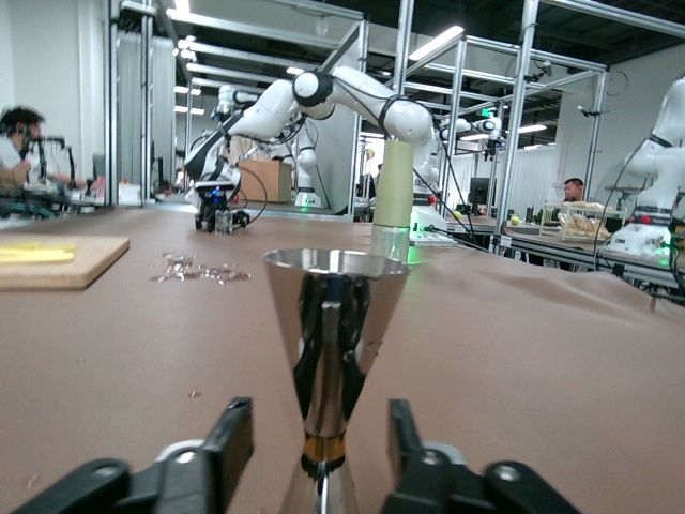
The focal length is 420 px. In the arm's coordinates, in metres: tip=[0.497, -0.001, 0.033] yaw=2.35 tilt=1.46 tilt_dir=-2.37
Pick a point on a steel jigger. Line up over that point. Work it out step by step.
Steel jigger: pixel (335, 320)
Spot straight below the gripper: below the image
Offset right in the image ~ 0.003 m
Offset up in the image ~ -0.028 m (measured parallel to the ground, though from here the point appears above the landing spot)
Image right, in the arm's axes = (cos(yaw), sin(yaw)) = (cos(2.35), sin(2.35)) = (-0.703, 0.711)
Image up, in the arm's axes = (-sin(yaw), cos(yaw)) = (-0.711, -0.703)
Move = offset right * image right + offset up * image up = 0.003 * (-0.703, 0.711) + (-0.028) * (-0.711, -0.703) = (0.018, 0.022) m
Goal = tip + move = (0.497, -0.001) + (0.018, 0.022) = (0.515, 0.021) m
Distance to move = sqrt(0.018**2 + 0.022**2) = 0.028 m
Lined up before moving (within 0.02 m)? 0.028 >= 0.02, so no
